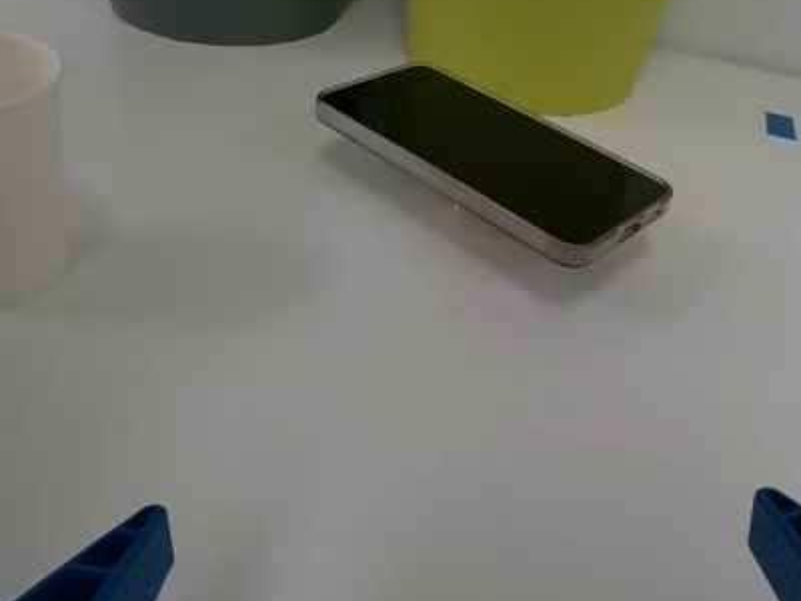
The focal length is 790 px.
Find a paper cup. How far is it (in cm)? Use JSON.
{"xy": [25, 217], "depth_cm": 28.7}
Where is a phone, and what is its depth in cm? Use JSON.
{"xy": [565, 199], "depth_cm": 33.1}
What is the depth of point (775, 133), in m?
0.509
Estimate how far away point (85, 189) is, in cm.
35.9
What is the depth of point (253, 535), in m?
0.231
